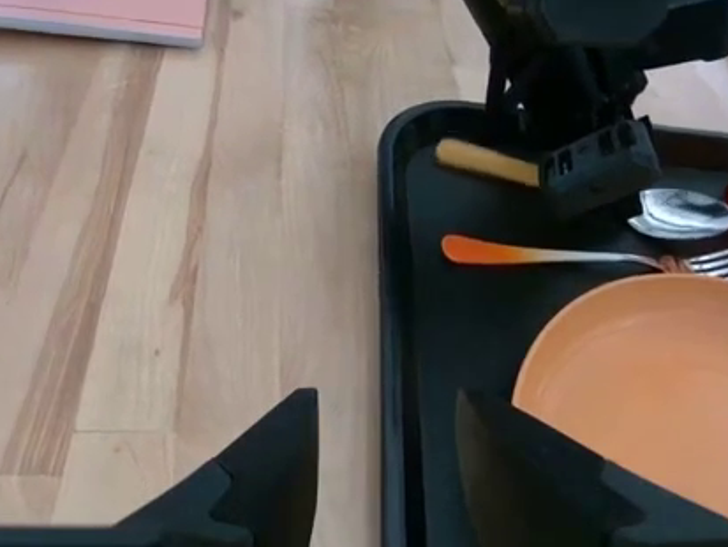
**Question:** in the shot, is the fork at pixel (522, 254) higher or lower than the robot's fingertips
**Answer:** Higher.

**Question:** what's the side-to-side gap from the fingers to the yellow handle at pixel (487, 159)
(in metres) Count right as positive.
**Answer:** 0.091

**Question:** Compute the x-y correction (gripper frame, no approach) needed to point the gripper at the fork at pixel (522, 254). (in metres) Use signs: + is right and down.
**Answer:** (0.103, 0.033)

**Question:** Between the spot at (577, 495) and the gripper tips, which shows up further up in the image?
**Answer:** The gripper tips.

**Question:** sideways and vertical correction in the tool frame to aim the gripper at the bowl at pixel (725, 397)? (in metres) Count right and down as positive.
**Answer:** (0.193, 0.089)

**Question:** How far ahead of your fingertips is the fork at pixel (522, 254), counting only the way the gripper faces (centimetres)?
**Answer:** 23.9

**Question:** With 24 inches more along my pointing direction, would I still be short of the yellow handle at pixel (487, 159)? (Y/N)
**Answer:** N.

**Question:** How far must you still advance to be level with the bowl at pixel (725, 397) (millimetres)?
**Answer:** 165

